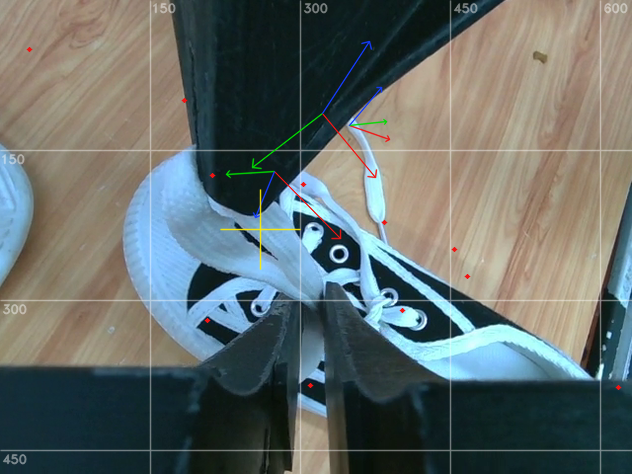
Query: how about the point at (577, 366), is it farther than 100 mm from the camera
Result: Yep
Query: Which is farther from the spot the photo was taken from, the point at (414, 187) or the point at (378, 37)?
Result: point at (414, 187)
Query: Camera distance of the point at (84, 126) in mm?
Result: 233
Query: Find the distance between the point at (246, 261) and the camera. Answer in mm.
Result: 98
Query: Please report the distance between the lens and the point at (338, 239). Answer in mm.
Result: 194
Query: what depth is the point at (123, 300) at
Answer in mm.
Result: 215
